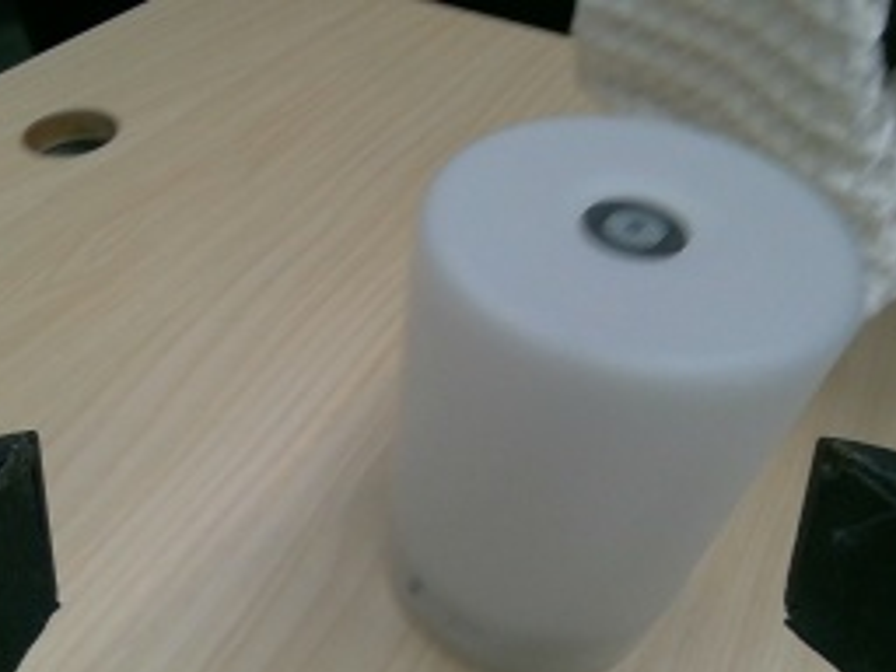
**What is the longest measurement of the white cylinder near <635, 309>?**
0.137 m

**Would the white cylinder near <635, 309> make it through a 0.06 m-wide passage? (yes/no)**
no

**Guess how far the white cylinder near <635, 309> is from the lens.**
0.127 m

